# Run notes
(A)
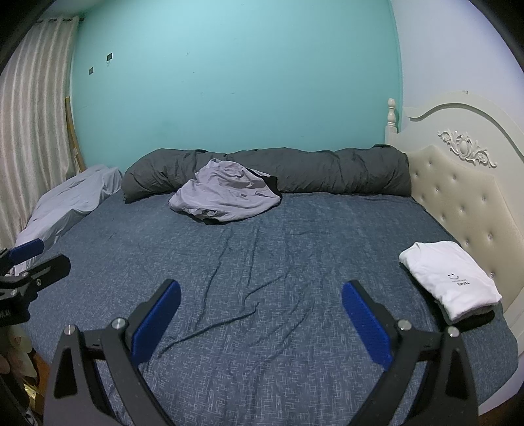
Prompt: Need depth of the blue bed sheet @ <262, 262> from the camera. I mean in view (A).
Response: around 59.9cm

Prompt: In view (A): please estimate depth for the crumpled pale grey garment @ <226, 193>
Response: around 85.3cm

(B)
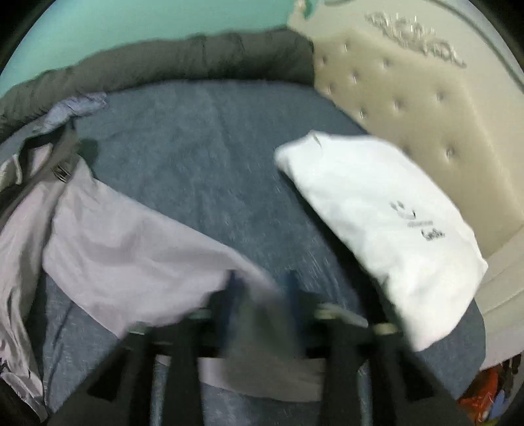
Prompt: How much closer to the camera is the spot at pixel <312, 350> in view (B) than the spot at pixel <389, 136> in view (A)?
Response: 97.4cm

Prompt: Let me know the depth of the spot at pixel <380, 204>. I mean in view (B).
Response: around 19.9cm

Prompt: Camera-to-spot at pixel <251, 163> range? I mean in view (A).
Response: around 105.3cm

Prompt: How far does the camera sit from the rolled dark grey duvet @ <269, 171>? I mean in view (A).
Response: around 101.7cm

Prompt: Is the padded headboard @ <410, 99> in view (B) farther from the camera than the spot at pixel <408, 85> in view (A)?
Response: no

